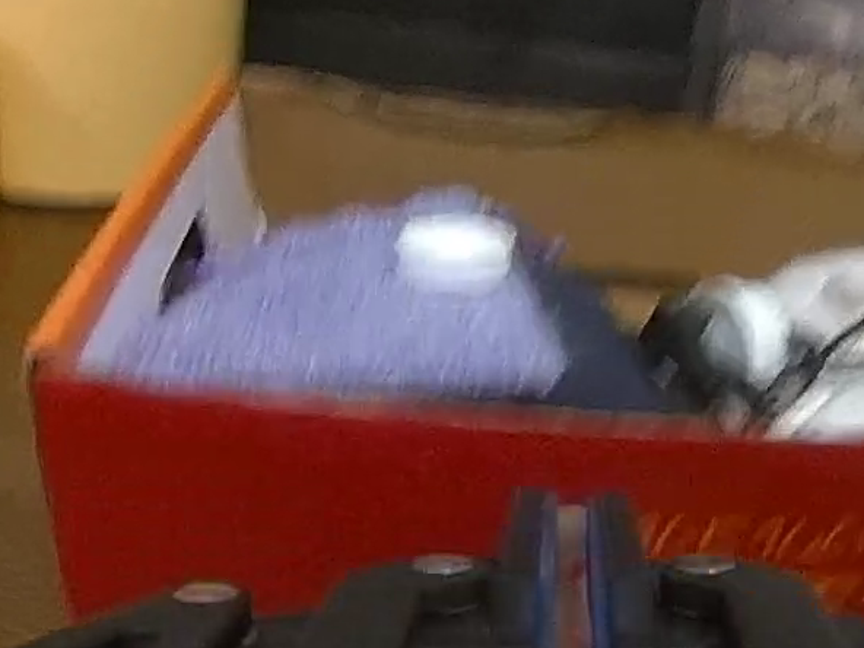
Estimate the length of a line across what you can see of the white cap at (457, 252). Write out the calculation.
Physical span: about 3.0 cm
Opposite edges: (397, 252), (513, 252)
Span in the image = 513 - 397 = 116 px
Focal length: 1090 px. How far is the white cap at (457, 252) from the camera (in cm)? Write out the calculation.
Depth = focal length * physical span / span in the image = 1090 * 3.0 / 116 = 28.2 cm
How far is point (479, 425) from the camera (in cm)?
19.6
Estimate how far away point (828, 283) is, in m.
0.355
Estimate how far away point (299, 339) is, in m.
0.236
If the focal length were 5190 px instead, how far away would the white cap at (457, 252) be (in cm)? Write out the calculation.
Depth = focal length * physical span / span in the image = 5190 * 3.0 / 116 = 134.2 cm
